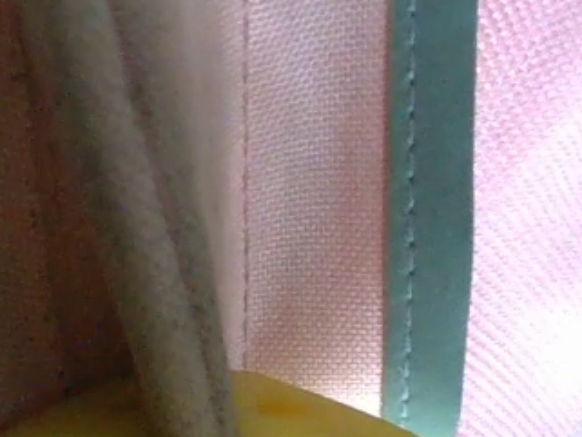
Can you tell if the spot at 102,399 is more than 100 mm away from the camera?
Nope

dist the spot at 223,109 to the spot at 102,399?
36 mm

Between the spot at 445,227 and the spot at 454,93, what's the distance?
19 mm

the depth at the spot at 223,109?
80 mm

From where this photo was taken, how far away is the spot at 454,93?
99 mm

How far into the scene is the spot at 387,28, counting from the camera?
94 mm

